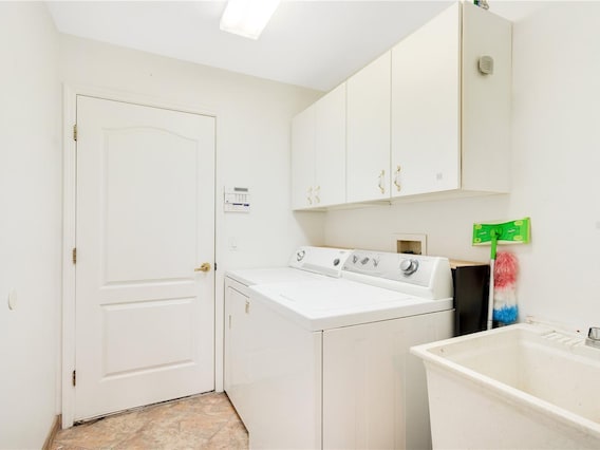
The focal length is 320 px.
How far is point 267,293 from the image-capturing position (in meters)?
1.51

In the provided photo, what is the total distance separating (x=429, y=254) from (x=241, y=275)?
3.86ft

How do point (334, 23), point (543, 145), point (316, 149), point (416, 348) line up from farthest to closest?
point (316, 149), point (334, 23), point (543, 145), point (416, 348)

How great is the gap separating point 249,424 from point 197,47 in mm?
2348

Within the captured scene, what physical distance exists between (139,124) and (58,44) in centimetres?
62

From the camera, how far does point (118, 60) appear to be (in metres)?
2.08

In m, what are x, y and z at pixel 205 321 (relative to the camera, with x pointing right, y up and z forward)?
(-0.69, -0.71, 2.30)

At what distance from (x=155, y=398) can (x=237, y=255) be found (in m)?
1.12

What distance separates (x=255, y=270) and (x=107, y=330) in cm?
103

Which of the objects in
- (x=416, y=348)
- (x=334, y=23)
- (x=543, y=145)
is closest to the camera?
(x=416, y=348)

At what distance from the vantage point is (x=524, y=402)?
794 mm

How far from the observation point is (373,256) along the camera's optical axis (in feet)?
5.91

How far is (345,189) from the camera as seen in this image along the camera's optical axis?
1.97 m

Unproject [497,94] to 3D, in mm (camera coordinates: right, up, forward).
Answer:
(857, 568, 1388)

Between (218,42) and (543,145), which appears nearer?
(543,145)

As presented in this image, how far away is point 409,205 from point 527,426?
1.31 metres

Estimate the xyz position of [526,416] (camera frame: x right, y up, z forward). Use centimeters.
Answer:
(57, -49, 81)

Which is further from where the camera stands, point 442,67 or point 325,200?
point 325,200

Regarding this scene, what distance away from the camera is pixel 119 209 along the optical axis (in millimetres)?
2071

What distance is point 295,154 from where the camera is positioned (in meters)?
2.58

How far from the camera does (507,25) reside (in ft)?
4.65

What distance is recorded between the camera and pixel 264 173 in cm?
255

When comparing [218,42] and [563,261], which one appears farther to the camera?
[218,42]
